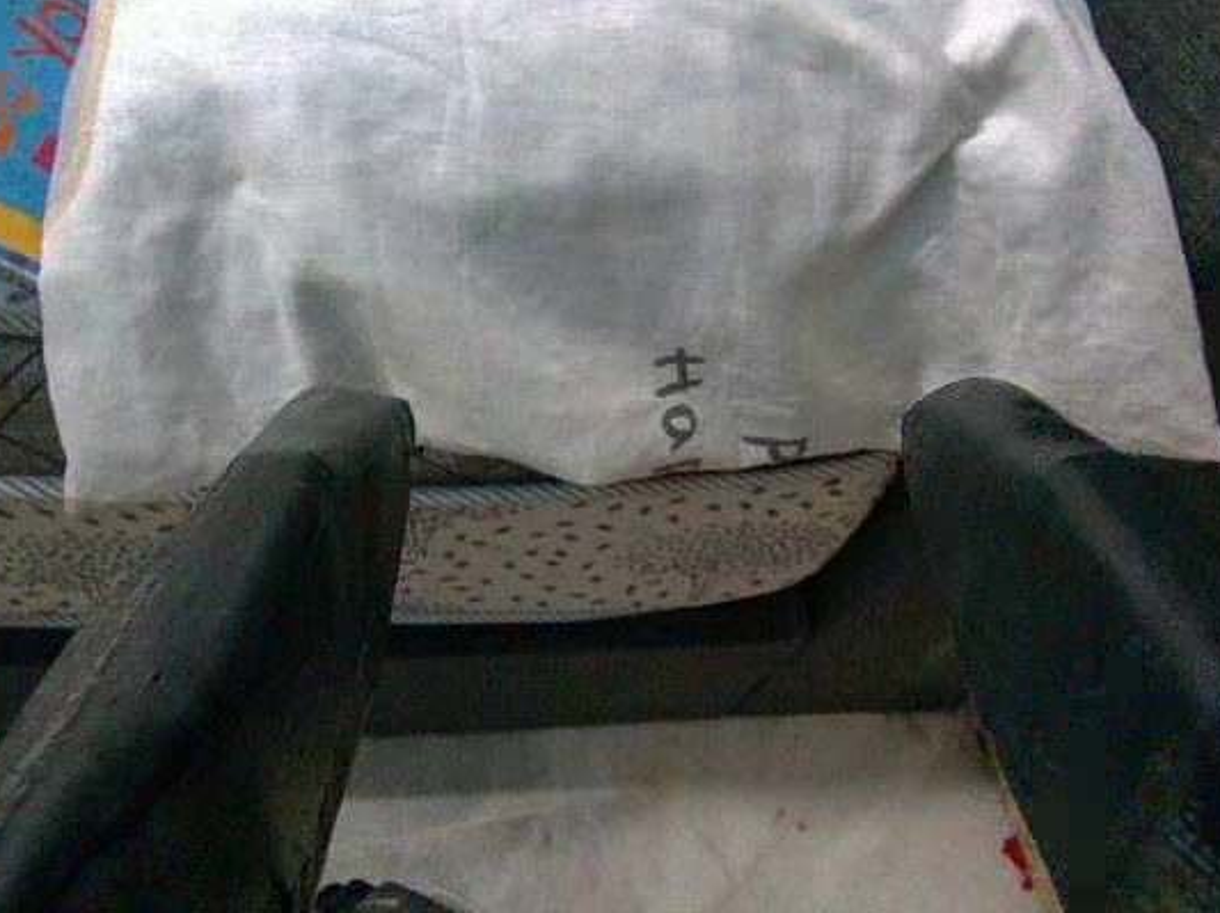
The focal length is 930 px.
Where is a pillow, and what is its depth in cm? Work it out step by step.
Pixel: (616, 138)
Edge pixels: (59, 164), (1136, 121)
Apparent size = √((1136 - 59)² + (164 - 121)²) = 1078 px
Physical size ≈ 31.8 cm
Distance from the camera = focal length × physical size / apparent size = 930 × 31.8 / 1078 = 27.4 cm
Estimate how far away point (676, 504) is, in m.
0.406
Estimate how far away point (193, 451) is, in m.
0.297
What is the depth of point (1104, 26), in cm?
32.1
